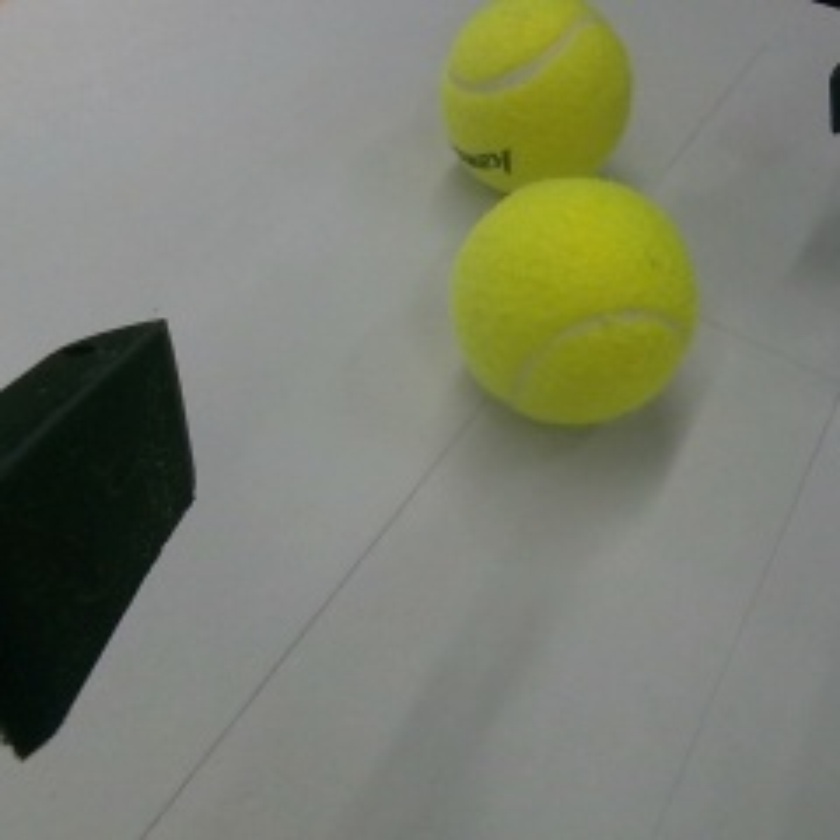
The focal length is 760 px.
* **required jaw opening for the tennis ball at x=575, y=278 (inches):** 2.4
